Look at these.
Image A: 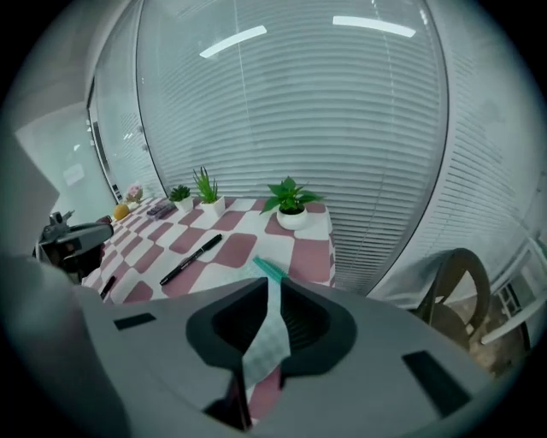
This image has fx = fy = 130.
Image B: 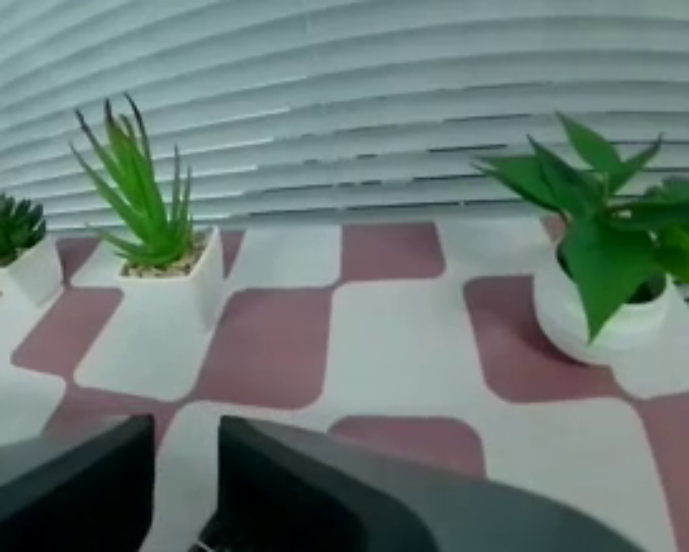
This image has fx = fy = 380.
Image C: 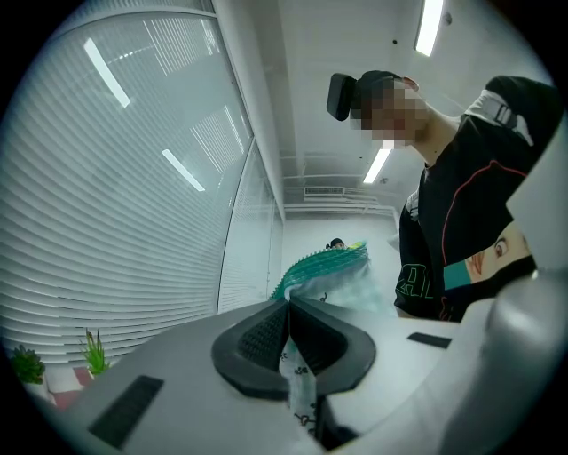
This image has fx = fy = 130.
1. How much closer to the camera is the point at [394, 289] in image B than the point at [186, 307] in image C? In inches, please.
8.3 inches
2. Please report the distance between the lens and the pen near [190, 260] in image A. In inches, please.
8.2 inches
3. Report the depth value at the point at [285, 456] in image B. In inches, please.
3.3 inches
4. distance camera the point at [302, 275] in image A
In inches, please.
6.9 inches
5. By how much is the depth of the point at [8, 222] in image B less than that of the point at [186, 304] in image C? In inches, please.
9.7 inches
